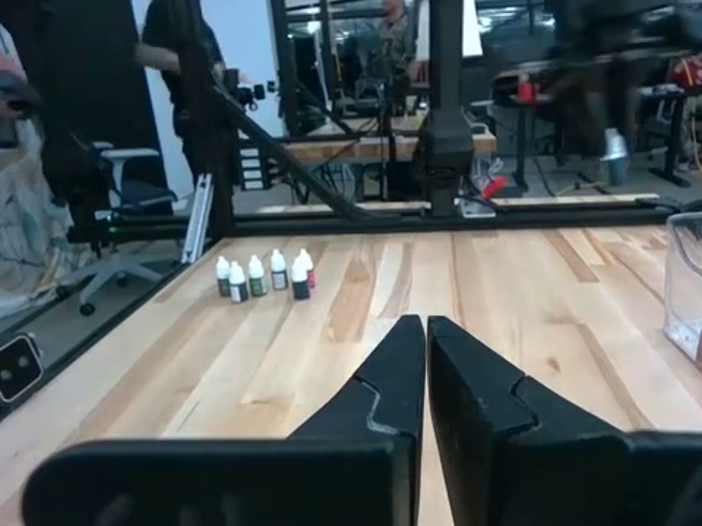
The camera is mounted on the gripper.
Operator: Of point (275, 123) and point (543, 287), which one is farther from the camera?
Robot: Point (275, 123)
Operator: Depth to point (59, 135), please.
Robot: Roughly 31.5 inches
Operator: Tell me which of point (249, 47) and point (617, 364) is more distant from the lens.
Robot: Point (249, 47)
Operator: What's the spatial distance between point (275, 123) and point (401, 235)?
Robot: Roughly 77.3 inches
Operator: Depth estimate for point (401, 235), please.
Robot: Roughly 29.7 inches
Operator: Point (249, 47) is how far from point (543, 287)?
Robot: Roughly 93.6 inches
